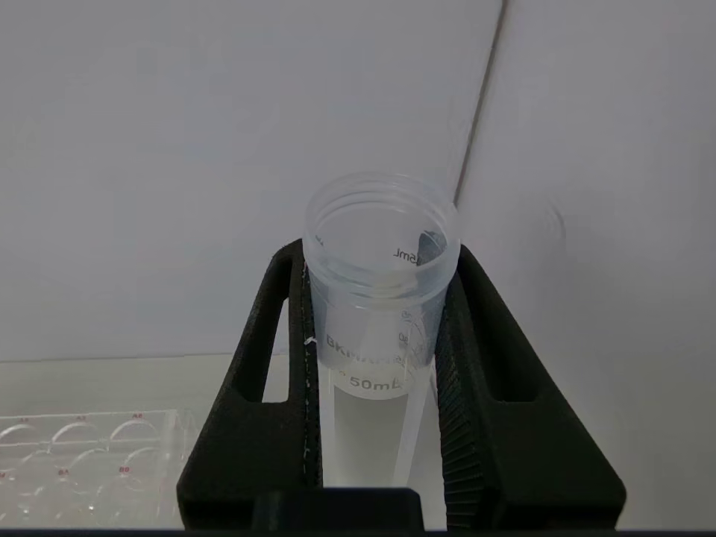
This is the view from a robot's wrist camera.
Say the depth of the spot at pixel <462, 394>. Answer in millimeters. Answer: 113 millimeters
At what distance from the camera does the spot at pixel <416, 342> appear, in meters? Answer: 0.144 meters
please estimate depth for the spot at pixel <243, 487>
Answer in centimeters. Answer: 8.8 centimeters
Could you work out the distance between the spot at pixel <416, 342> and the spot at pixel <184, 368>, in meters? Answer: 0.337 meters
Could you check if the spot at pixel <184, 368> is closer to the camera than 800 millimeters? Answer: yes
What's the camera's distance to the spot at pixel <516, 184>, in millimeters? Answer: 243 millimeters
